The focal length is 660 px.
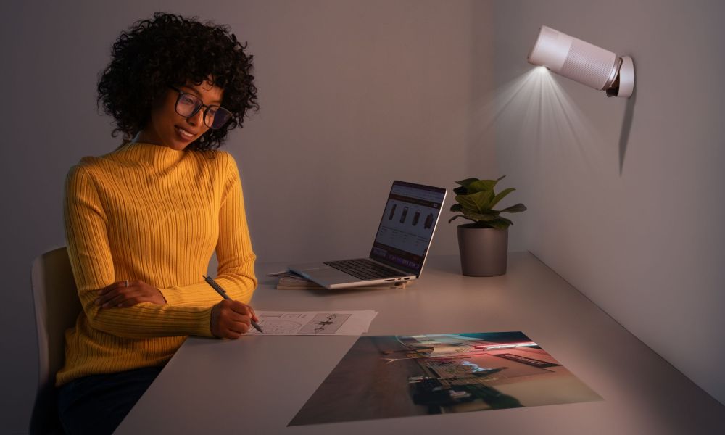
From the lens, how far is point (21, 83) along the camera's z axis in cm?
257

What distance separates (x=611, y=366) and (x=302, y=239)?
1.72 m

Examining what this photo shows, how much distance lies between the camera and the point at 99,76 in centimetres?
246

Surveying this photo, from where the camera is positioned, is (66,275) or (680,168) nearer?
(680,168)

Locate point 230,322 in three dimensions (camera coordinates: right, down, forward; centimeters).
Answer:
(-26, 20, 128)

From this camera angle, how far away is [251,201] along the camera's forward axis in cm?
267

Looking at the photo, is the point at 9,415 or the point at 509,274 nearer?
the point at 509,274

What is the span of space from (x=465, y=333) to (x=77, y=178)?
0.88m

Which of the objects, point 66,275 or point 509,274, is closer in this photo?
point 66,275

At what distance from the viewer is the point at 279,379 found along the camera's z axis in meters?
1.07

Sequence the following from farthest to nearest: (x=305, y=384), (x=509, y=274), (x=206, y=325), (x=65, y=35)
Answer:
(x=65, y=35), (x=509, y=274), (x=206, y=325), (x=305, y=384)

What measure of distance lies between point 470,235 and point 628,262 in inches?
19.8

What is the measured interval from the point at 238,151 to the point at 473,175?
954 mm

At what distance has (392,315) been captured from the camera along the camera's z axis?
1.44 metres

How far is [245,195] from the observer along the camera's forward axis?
105 inches

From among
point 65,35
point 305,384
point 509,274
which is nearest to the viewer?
point 305,384

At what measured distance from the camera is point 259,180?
2654mm

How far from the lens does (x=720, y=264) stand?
1.04 m

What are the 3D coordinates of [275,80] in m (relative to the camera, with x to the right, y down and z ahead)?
(-0.35, -0.54, 2.60)

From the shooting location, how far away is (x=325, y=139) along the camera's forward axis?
264cm

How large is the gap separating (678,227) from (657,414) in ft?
1.23

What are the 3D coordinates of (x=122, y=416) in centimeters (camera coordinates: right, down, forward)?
(-44, 37, 121)

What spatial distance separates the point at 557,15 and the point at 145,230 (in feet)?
4.04
